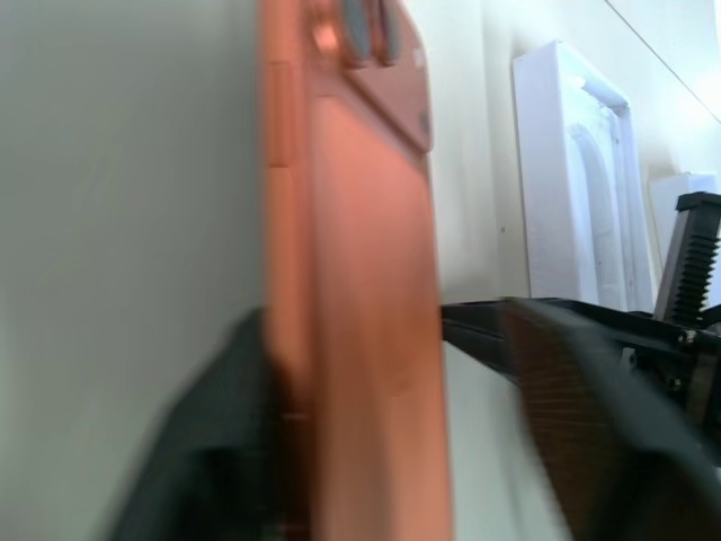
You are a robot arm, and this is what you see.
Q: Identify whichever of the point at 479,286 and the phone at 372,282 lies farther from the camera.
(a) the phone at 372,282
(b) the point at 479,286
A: (b) the point at 479,286
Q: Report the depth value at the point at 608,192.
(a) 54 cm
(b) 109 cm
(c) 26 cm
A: (c) 26 cm
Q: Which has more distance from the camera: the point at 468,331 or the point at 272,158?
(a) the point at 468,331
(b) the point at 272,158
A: (a) the point at 468,331
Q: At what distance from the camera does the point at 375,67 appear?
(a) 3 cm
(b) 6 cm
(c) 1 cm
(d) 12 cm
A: (d) 12 cm
